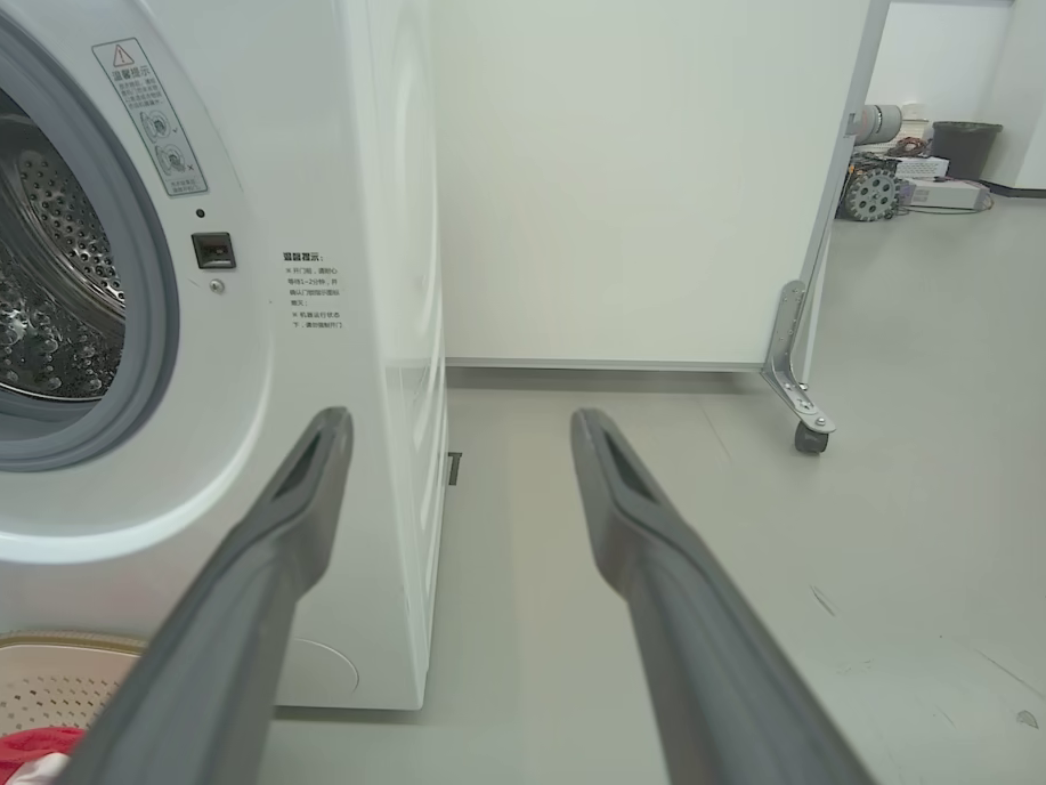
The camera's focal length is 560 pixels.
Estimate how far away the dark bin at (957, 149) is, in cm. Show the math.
True span ≈ 26.4 cm
Edge pixels: (931, 147), (989, 152)
Span in pixels = √((989 - 931)² + (152 - 147)²) = 58 px
Distance from the camera = focal length · true span / span in pixels = 560 · 26.4 / 58 = 254.9 cm
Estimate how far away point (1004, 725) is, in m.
0.500
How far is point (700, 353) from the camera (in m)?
0.975
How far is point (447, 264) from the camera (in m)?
0.940
